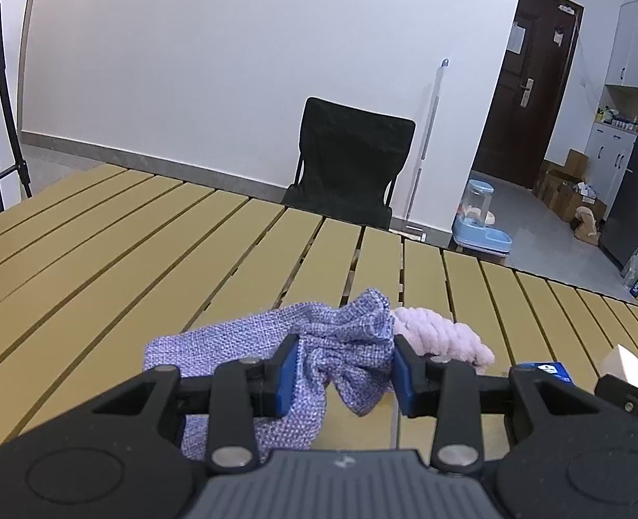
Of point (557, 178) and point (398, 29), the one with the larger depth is point (557, 178).
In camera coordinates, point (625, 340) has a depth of 0.41 meters.
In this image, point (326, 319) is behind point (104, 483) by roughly 0.11 meters.
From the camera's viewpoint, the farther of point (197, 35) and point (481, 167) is point (481, 167).
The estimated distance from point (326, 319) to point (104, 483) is 0.11 meters.
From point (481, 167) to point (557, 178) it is 0.82 meters.
